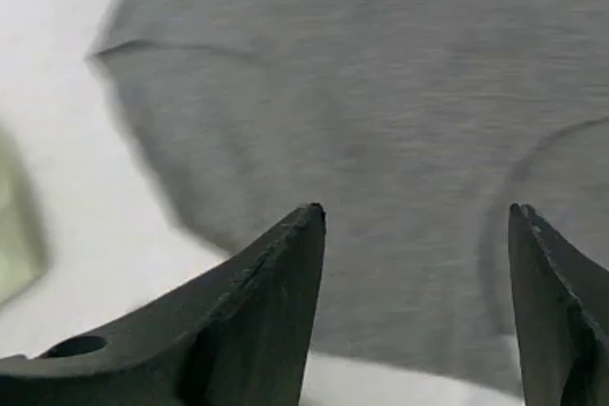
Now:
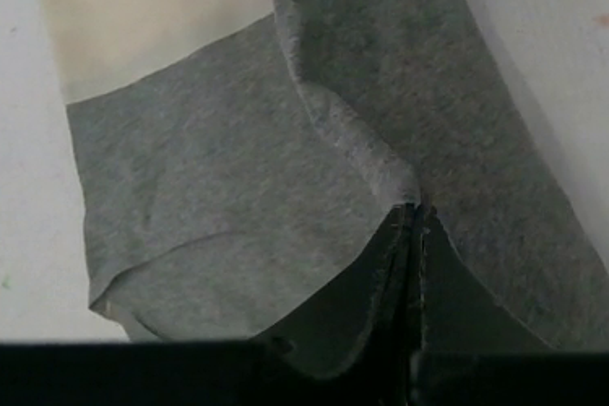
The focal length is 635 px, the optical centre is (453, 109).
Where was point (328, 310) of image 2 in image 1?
on the gripper
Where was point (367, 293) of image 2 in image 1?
on the gripper
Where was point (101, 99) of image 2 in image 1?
out of view
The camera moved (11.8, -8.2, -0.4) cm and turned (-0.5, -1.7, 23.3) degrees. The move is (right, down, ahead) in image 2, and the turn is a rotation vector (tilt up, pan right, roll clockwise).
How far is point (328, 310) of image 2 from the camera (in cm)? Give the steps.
Same point in image 1: it moves with the camera, so can't triangulate
Depth by eye ≈ 8.5 cm
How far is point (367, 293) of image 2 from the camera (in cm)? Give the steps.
Same point in image 1: it moves with the camera, so can't triangulate
Depth by eye ≈ 9.1 cm
